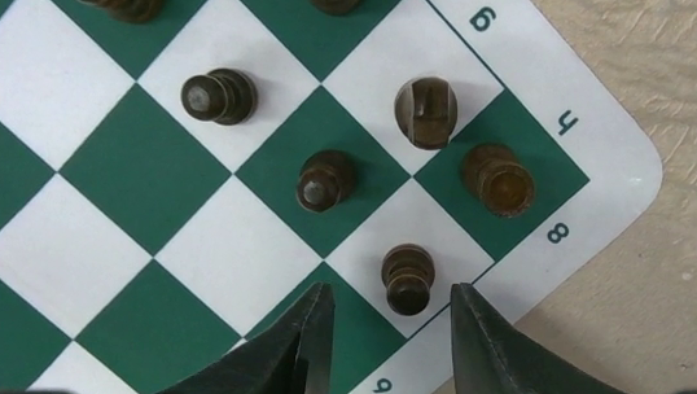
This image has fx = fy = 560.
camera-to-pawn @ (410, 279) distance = 151 mm
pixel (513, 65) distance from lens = 157 mm
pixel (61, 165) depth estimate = 173 mm
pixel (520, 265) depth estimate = 168 mm
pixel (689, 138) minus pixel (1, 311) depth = -26 mm
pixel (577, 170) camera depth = 161 mm
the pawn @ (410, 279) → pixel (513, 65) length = 67 mm
